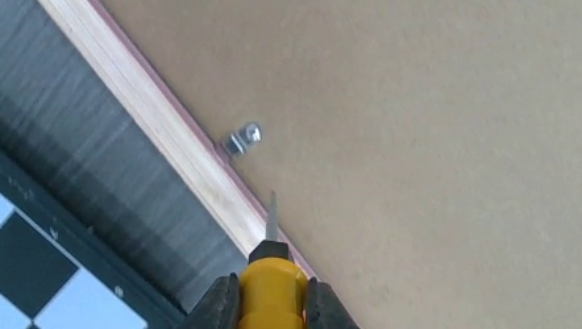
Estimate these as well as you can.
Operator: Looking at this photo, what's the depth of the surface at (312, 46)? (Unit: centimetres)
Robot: 21.7 centimetres.
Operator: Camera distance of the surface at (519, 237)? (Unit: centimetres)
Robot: I'd say 22.5 centimetres.
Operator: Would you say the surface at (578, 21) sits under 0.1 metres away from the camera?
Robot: No
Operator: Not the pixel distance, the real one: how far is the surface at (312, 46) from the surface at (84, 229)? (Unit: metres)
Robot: I get 0.113 metres.
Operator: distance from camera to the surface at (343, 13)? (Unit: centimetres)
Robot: It's 21.4 centimetres away.
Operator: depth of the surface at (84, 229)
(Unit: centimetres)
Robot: I'd estimate 22.2 centimetres.
